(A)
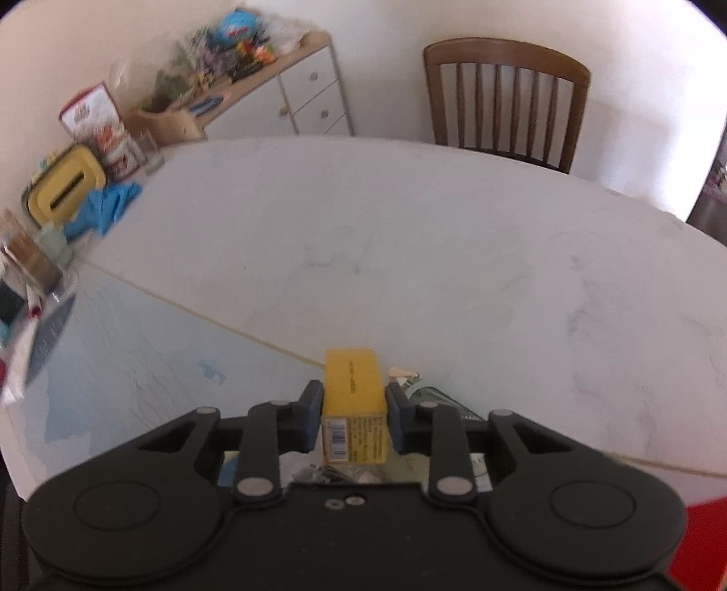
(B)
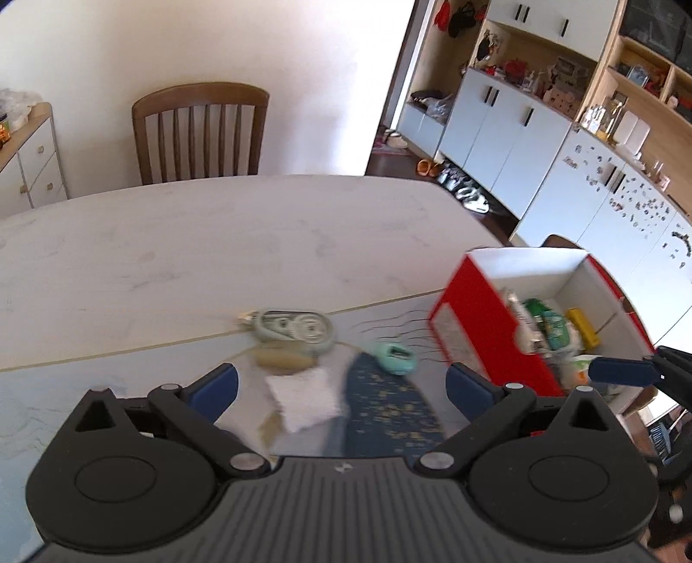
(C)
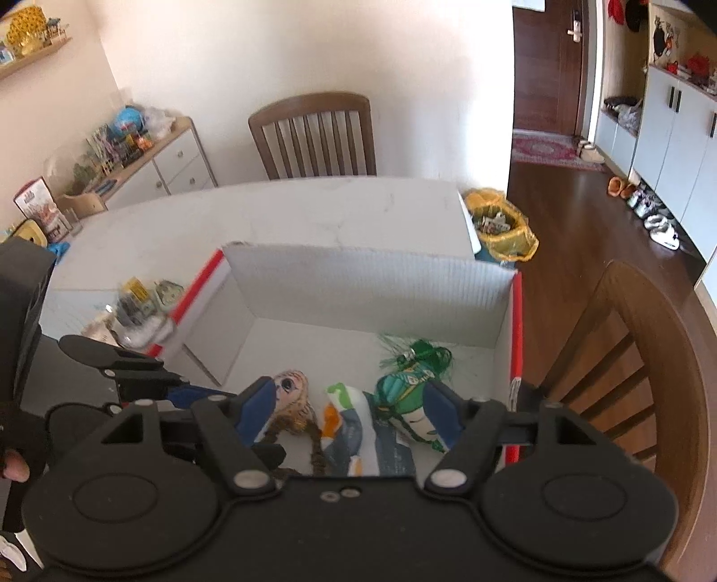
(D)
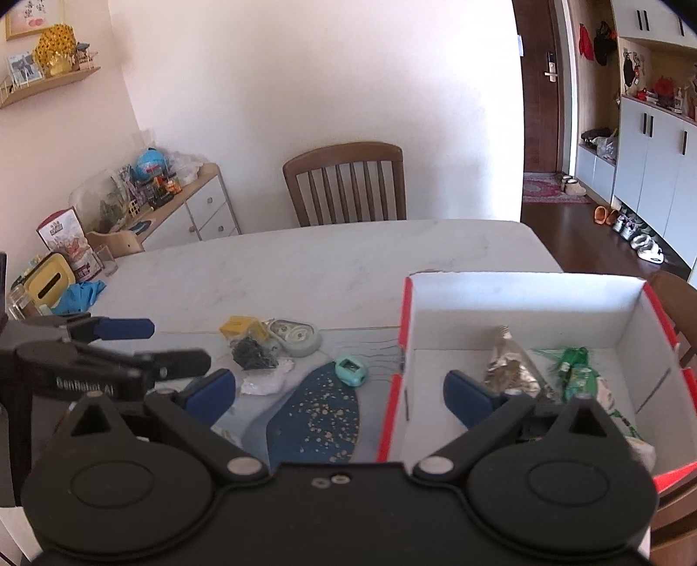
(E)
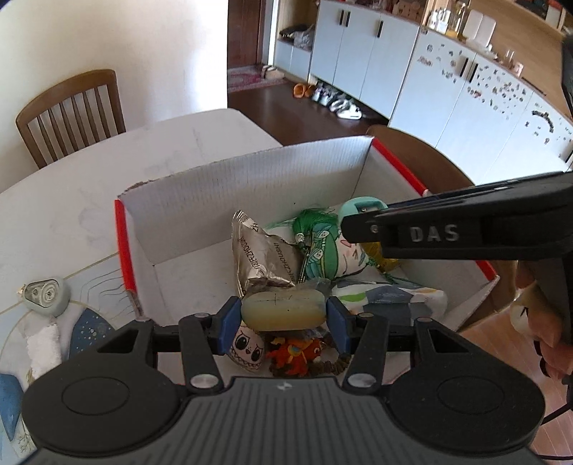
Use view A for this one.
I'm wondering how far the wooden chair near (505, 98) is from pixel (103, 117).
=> 988 mm
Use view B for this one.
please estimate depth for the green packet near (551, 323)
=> 375 mm
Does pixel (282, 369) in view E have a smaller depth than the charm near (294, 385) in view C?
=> yes
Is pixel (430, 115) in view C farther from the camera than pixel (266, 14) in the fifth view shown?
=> no
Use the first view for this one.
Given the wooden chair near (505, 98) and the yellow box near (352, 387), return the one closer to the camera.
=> the yellow box
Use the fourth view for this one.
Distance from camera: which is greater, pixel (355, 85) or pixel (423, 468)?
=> pixel (355, 85)
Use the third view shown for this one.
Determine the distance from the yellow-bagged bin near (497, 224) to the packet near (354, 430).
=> 1177 mm
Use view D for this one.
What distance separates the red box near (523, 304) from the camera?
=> 300 mm
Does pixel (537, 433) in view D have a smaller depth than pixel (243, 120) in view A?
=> yes
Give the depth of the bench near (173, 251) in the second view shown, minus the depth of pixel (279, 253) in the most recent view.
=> 95 mm
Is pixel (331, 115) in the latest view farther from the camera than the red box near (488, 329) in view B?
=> yes
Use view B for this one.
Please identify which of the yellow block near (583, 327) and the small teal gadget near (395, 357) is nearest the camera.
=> the small teal gadget
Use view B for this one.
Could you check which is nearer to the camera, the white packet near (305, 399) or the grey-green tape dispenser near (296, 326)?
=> the white packet
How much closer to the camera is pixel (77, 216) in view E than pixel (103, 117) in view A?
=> 141 mm
